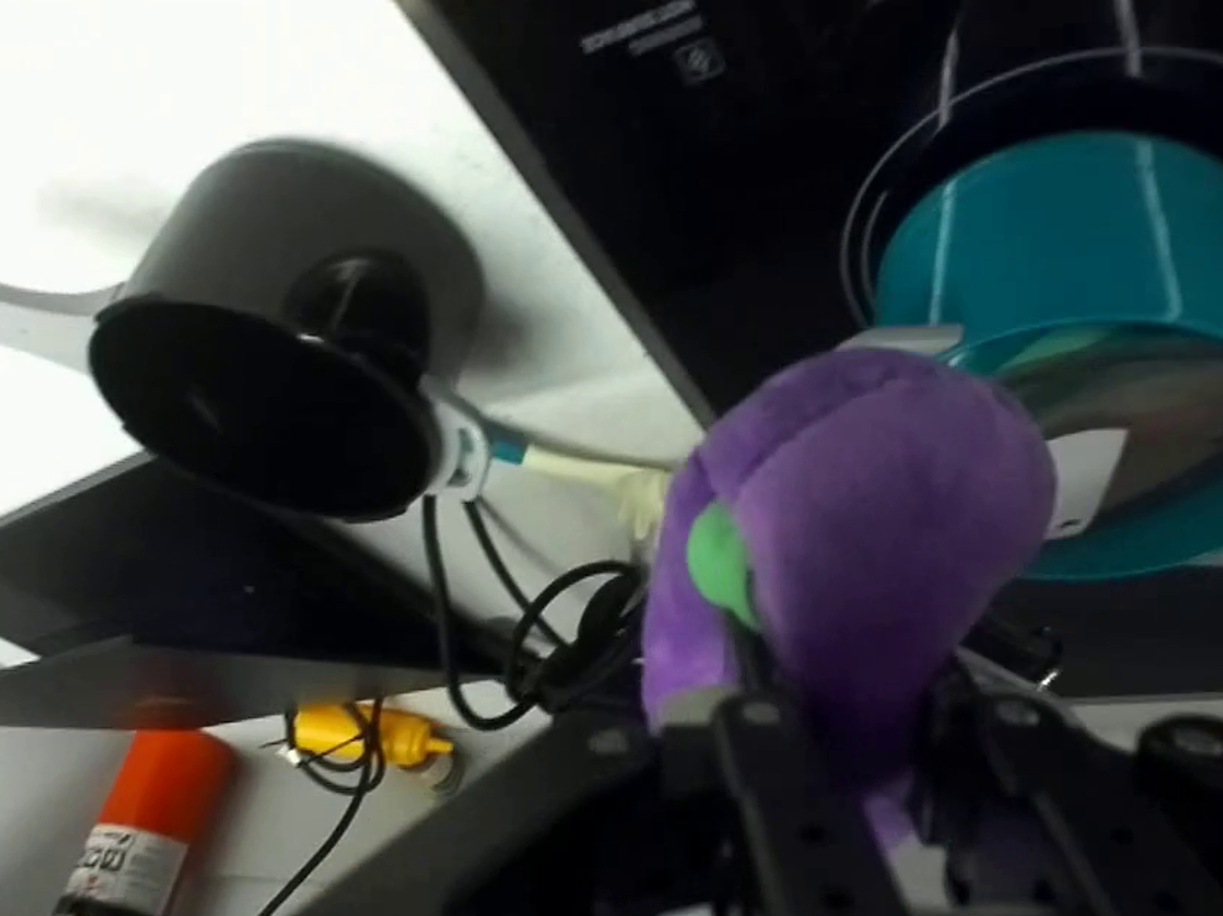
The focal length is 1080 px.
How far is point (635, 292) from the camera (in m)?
0.378
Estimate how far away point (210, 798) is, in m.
0.911
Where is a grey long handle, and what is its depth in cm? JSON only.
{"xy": [34, 320], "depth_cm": 33.8}
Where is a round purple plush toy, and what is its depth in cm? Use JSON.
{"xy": [874, 466], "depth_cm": 13.5}
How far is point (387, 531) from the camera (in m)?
0.566
